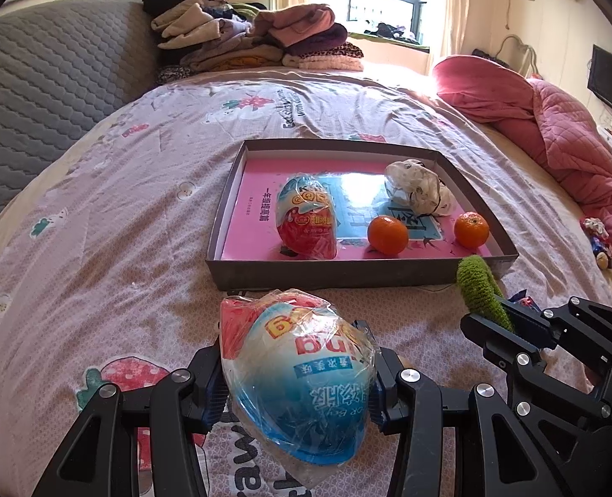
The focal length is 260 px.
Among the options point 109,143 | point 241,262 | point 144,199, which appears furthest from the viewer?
point 109,143

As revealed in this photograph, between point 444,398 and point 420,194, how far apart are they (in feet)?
0.729

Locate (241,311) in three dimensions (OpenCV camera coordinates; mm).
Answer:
(-23, 22, 88)

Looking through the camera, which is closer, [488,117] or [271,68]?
[488,117]

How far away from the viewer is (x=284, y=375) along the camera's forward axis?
0.199 feet

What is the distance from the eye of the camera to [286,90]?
602mm

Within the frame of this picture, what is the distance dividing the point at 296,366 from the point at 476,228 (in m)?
0.249

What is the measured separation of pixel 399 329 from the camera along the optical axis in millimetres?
182

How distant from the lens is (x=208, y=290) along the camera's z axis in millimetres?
203

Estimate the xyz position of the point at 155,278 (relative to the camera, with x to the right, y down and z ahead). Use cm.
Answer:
(-13.6, 2.6, 20.7)

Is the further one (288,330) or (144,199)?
(144,199)

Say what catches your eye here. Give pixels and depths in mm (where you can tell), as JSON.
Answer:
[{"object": "crumpled white bag", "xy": [418, 184], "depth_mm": 243}, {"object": "grey box tray", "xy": [345, 275], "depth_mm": 201}, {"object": "pink quilt", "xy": [556, 129]}, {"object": "red wrapped egg", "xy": [307, 222], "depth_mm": 203}]

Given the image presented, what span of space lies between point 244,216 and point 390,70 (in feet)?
4.422

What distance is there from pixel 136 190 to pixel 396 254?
332 mm

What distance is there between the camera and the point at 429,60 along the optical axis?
208.6cm

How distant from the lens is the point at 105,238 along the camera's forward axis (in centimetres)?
23.1

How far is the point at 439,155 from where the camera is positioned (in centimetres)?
35.6

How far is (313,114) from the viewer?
0.486m
